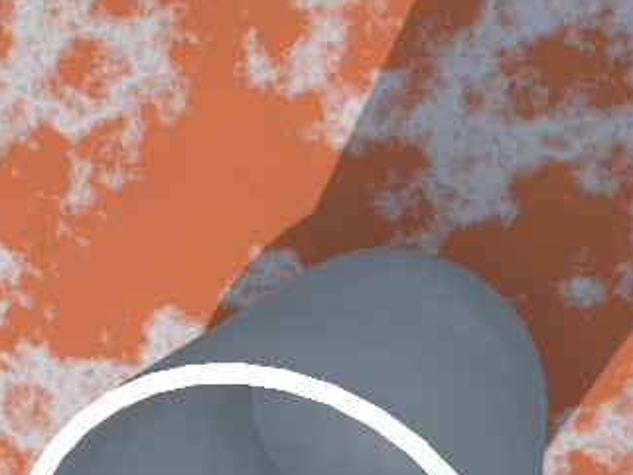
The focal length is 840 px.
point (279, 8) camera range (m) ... 0.22
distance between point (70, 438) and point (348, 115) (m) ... 0.12
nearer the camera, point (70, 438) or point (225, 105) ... point (70, 438)
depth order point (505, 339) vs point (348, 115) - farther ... point (348, 115)
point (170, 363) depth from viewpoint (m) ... 0.13
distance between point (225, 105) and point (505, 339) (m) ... 0.10
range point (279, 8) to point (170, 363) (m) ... 0.12
